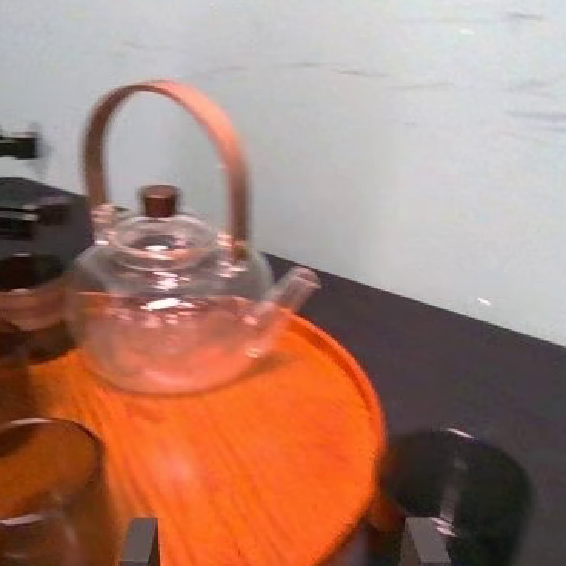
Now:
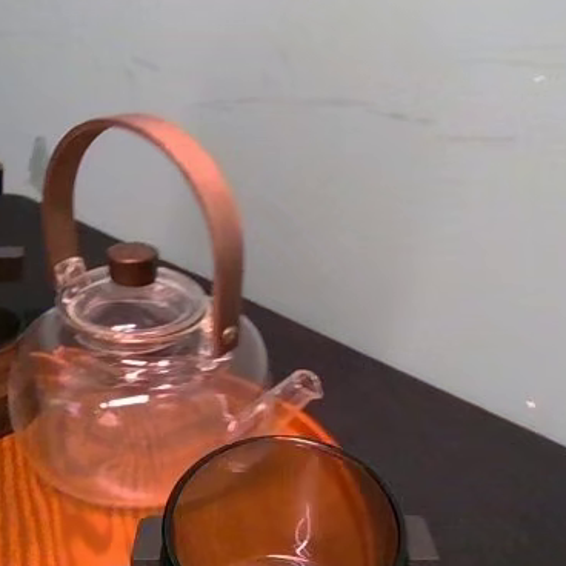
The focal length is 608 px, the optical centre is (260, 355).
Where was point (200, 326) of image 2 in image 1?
[215, 244]
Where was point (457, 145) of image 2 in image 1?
[407, 92]
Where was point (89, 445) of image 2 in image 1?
[138, 343]
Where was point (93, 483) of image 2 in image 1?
[143, 375]
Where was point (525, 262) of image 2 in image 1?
[468, 183]
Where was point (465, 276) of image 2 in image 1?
[422, 201]
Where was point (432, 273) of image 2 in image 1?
[395, 202]
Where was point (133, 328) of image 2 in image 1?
[163, 248]
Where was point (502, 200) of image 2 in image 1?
[446, 134]
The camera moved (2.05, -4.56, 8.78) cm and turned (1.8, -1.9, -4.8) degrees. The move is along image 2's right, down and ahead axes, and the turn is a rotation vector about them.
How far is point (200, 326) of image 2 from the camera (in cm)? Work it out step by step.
Same point in image 1: (215, 244)
Lens distortion: small
Without the rotation = (215, 244) rotated by (-1.8, 1.9, 4.8) degrees = (244, 261)
Parallax in y = 261 - 326 = -65 px
Pixels from centre = 261 - 355 = -94 px
Depth = (focal length × move down - pixels from centre × move ahead) / parallax = (608 × (-4.56) - (-94) × 8.78) / (-65) = (-2772.48 - (-825.32)) / (-65) = -1947.16 / (-65) = 30.0 cm
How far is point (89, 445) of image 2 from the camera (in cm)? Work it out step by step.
Same point in image 1: (138, 343)
Lens distortion: small
Without the rotation = (138, 343) rotated by (-1.8, 1.9, 4.8) degrees = (159, 353)
Parallax in y = 353 - 445 = -92 px
Pixels from centre = 353 - 355 = -2 px
Depth = (focal length × move down - pixels from centre × move ahead) / parallax = (608 × (-4.56) - (-2) × 8.78) / (-92) = (-2772.48 - (-17.56)) / (-92) = -2754.92 / (-92) = 29.9 cm
